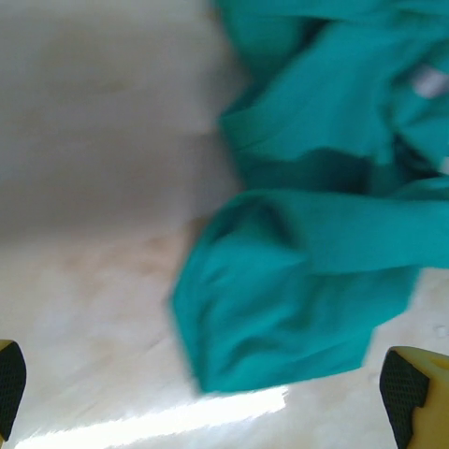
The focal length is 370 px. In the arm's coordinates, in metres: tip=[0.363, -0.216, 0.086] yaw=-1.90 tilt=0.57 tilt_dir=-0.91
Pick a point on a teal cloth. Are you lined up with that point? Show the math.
Teal cloth: pixel (350, 205)
Where the gripper would land: (148, 307)
Offset right in the image: about 0.074 m
Offset up in the image: about 0.044 m
Image right, in the arm's axes = (cos(yaw), sin(yaw)) = (cos(-1.90), sin(-1.90)) = (-0.323, -0.946)
Image up, in the arm's axes = (-sin(yaw), cos(yaw)) = (0.946, -0.323)
Move = offset right * image right + offset up * image up = 0.074 * (-0.323, -0.946) + 0.044 * (0.946, -0.323) = (0.018, -0.084) m
New position = tip + move = (0.363, -0.216) + (0.018, -0.084) = (0.381, -0.300) m
Length of the move = sqrt(0.018^2 + (-0.084)^2) = 0.086 m
Lined up (within 0.02 m)? 0.086 >= 0.02, so no
